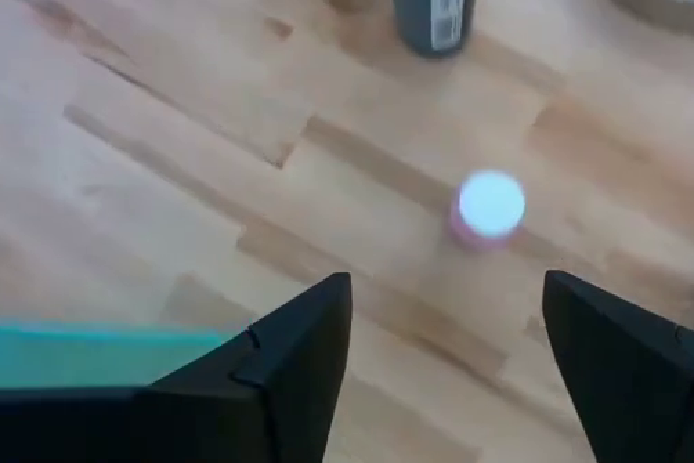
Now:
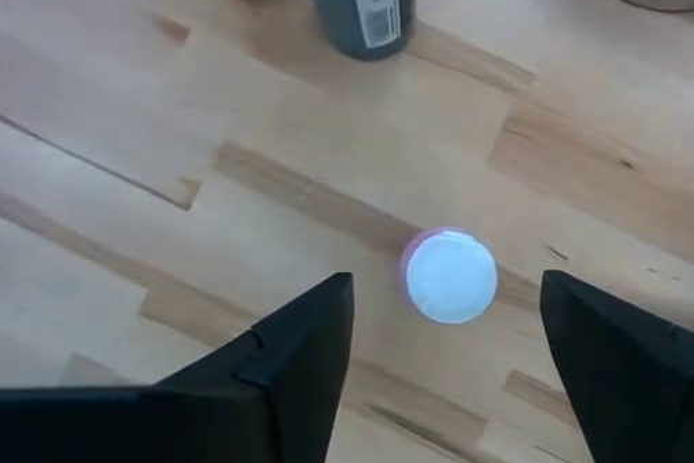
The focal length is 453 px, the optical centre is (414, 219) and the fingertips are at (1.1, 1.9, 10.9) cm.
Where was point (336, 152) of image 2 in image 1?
[401, 130]
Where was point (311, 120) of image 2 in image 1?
[383, 104]
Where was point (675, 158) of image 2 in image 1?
[683, 153]
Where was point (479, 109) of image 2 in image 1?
[518, 104]
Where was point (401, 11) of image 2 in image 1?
[463, 20]
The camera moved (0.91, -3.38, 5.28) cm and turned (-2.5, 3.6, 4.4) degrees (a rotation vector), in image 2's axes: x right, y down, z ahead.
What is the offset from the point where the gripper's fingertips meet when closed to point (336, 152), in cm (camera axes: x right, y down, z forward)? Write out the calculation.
Same point in image 1: (401, 130)
Lens distortion: small
Corrected for the turn = (401, 130) rotated by (2.5, -3.6, -4.4) degrees = (365, 111)
Parallax in y = 111 − 152 = -41 px
Pixels from centre = 111 − 219 = -108 px
Depth = (focal length × move down − pixels from centre × move ahead) ÷ parallax = (453 × (-3.38) − (-108) × 5.28) ÷ (-41) = (-1531.14 − (-570.24)) ÷ (-41) = -960.9 ÷ (-41) = 23.4 cm
Right of the camera = (x − centre x) × depth ÷ focal length = (336 − 414) × 23.4 ÷ 453 = -4.0 cm
Down from the camera = (y − centre y) × depth ÷ focal length = (152 − 219) × 23.4 ÷ 453 = -3.5 cm
From the fingertips = (right, down, depth) − fingertips = (-4.0, -3.5, 23.4) − (1.1, 1.9, 10.9) = (-5.1, -5.4, 12.5) cm
Between the fingers? no
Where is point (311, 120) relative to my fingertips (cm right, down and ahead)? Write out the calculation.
Same point in image 1: (383, 104)
Lens distortion: small
Corrected for the turn = (383, 104) rotated by (2.5, -3.6, -4.4) degrees = (344, 86)
Parallax in y = 86 − 120 = -34 px
Pixels from centre = 86 − 219 = -133 px
Depth = (focal length × move down − pixels from centre × move ahead) ÷ parallax = (453 × (-3.38) − (-133) × 5.28) ÷ (-34) = (-1531.14 − (-702.24)) ÷ (-34) = -828.9 ÷ (-34) = 24.4 cm
Right of the camera = (x − centre x) × depth ÷ focal length = (311 − 414) × 24.4 ÷ 453 = -5.5 cm
Down from the camera = (y − centre y) × depth ÷ focal length = (120 − 219) × 24.4 ÷ 453 = -5.3 cm
From the fingertips = (right, down, depth) − fingertips = (-5.5, -5.3, 24.4) − (1.1, 1.9, 10.9) = (-6.6, -7.2, 13.5) cm
Between the fingers? no
